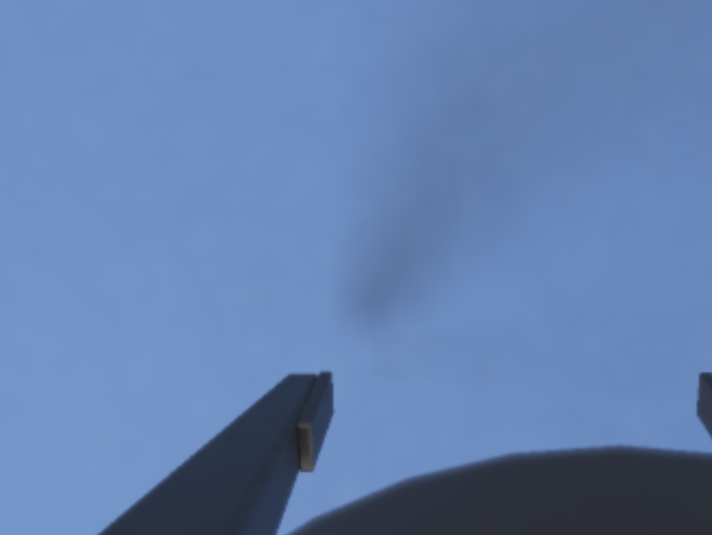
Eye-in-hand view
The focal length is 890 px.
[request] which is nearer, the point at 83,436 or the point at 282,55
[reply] The point at 282,55, it seems.
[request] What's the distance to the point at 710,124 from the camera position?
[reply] 0.167 m or so.
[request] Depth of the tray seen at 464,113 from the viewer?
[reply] Somewhere near 0.173 m.
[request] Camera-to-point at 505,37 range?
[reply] It's 0.168 m away.
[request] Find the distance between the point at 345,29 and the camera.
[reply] Approximately 0.172 m.
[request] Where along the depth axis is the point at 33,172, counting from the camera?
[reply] About 0.188 m.
